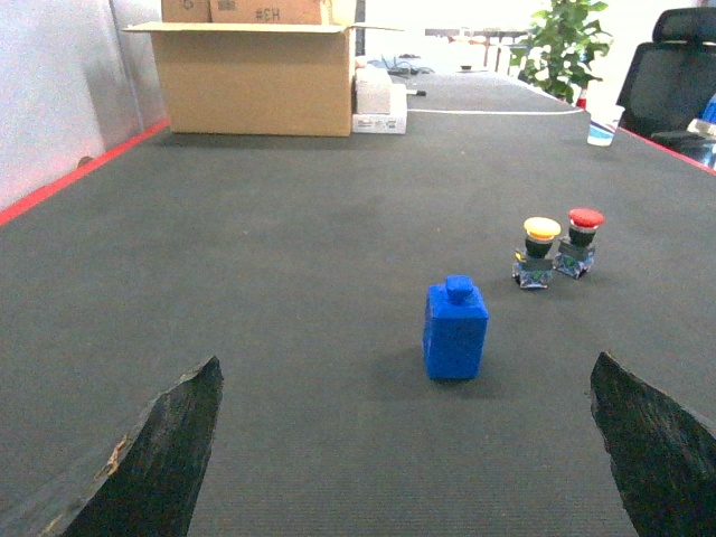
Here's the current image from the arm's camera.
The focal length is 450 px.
Of the point at (33, 474) and the point at (533, 214), the more distant from the viewpoint is the point at (533, 214).
Of the point at (423, 463) and the point at (577, 141), the more distant from the viewpoint is the point at (577, 141).
Of the point at (375, 133) and the point at (233, 256), the more distant from the viewpoint is the point at (375, 133).
Judging by eye, the point at (534, 458) is 13.4 inches from the camera.
